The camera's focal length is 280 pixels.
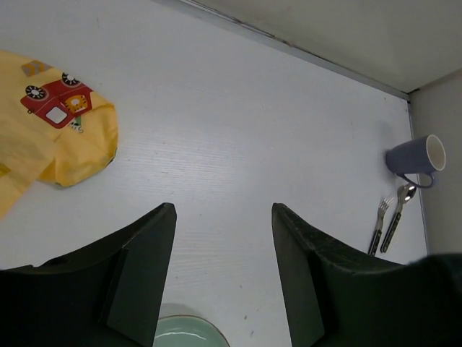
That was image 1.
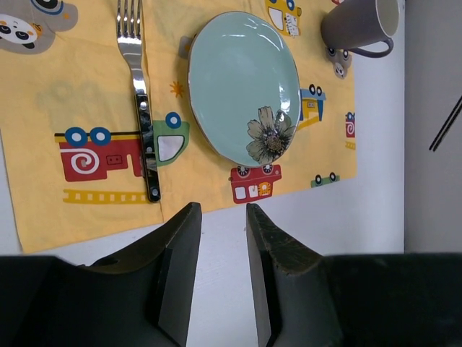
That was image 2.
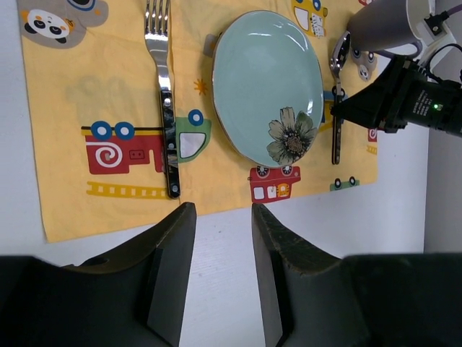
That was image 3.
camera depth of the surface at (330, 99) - 18.3 inches
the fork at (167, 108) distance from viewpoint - 11.6 inches
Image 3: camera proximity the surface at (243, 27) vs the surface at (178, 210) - the surface at (178, 210)
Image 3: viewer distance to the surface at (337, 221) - 19.7 inches
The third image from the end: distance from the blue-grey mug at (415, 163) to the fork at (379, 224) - 6.3 inches
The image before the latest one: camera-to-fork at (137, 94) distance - 11.4 inches
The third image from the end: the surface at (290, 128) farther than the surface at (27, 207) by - 9.0 inches
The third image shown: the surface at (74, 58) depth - 9.8 inches
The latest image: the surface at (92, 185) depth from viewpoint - 10.4 inches
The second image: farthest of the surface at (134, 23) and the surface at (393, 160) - the surface at (393, 160)
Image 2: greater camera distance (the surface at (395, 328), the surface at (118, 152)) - the surface at (118, 152)
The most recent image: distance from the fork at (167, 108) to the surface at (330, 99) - 11.5 inches
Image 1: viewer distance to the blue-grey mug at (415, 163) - 24.9 inches
